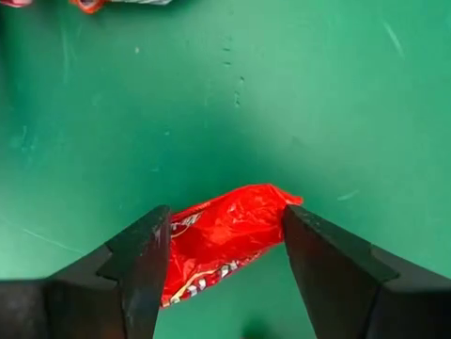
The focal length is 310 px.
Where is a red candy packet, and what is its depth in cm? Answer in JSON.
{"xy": [225, 230], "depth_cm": 10.9}
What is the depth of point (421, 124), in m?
0.110
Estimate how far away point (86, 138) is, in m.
0.118
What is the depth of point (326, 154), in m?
0.113
